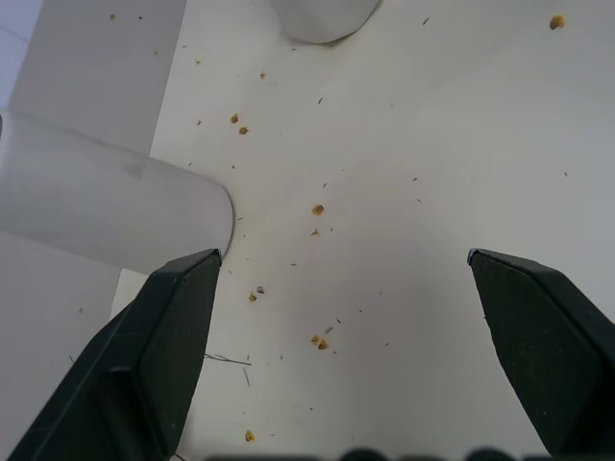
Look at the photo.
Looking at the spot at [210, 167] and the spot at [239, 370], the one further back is the spot at [210, 167].
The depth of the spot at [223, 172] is two hundred ninety-seven millimetres.
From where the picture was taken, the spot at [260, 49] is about three hundred nine millimetres away.
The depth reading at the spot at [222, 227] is two hundred fifty-five millimetres.
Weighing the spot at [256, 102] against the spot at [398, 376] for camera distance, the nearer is the spot at [398, 376].
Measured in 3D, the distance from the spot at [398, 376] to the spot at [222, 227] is one hundred forty-four millimetres.
